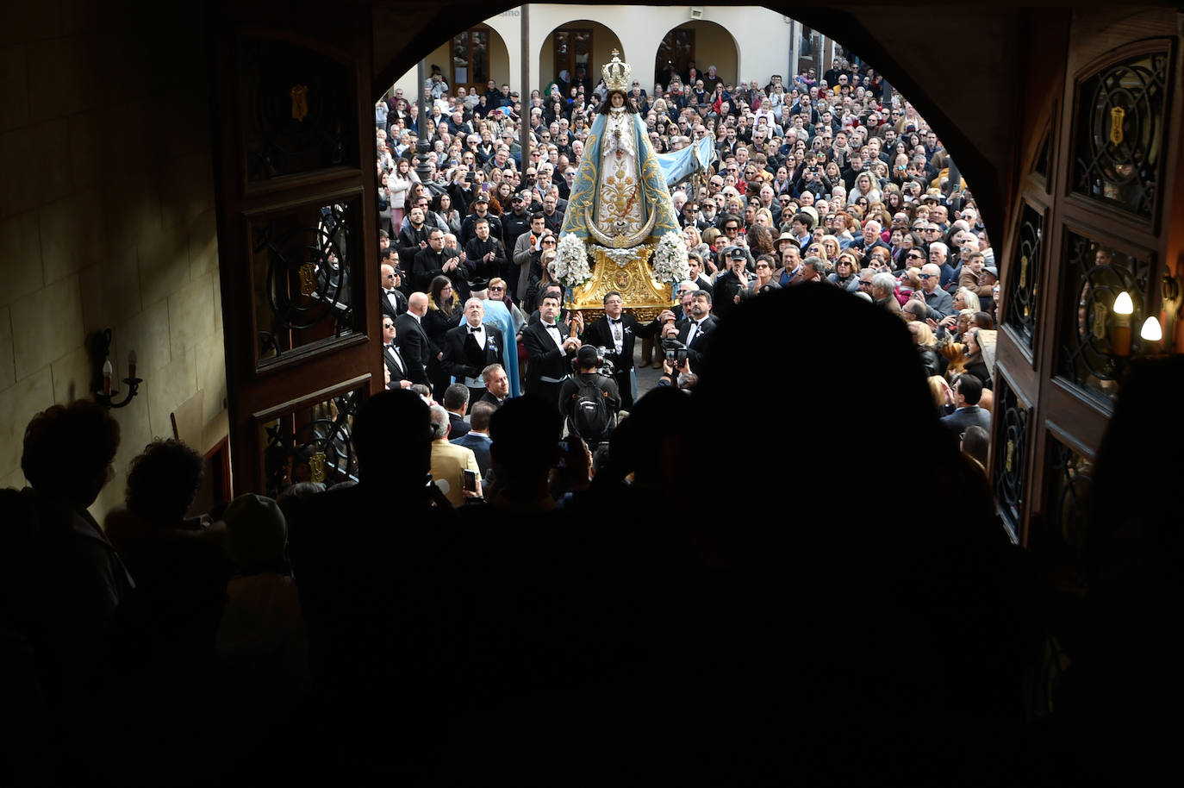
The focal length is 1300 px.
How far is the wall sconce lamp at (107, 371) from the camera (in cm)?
499.2
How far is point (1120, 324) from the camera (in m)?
4.37
